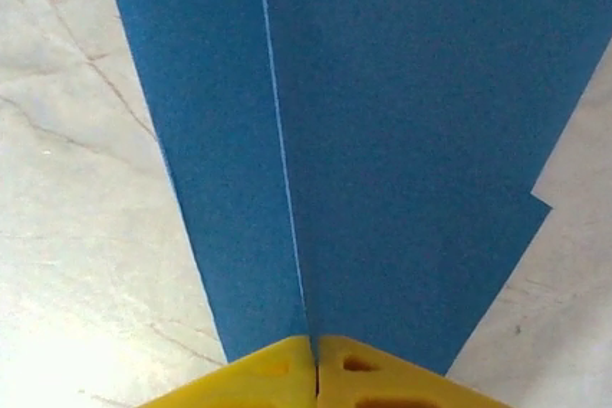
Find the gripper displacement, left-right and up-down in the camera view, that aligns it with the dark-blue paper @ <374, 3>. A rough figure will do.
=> Roughly 11 millimetres right and 51 millimetres up.
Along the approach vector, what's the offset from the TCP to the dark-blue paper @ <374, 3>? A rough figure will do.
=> 44 millimetres more.
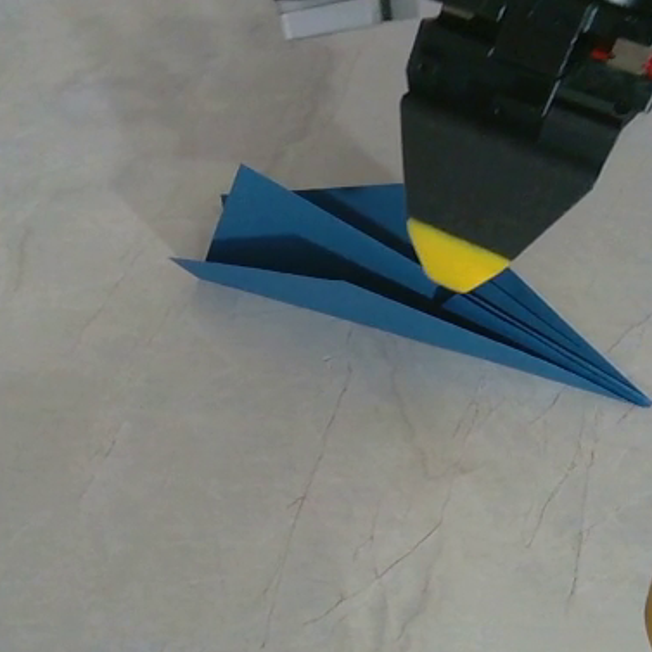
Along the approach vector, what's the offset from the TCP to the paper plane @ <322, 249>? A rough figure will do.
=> 217 millimetres more.
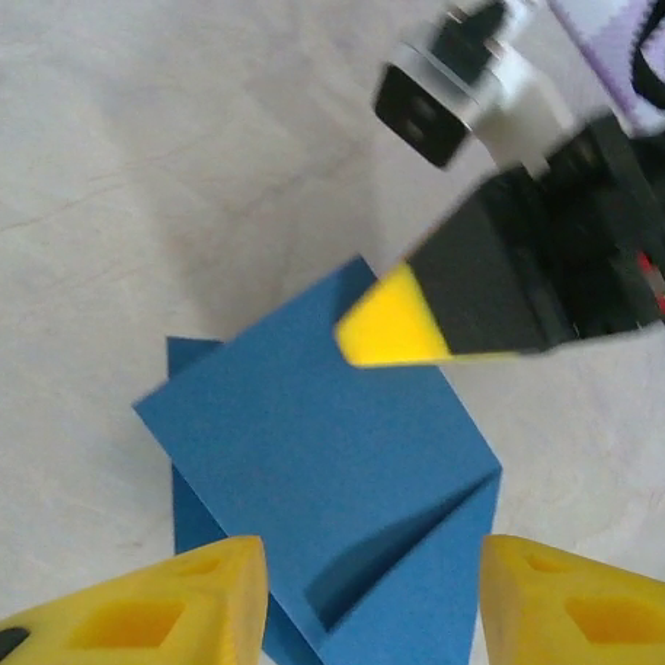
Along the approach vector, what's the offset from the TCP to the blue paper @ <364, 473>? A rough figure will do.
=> 94 millimetres more.
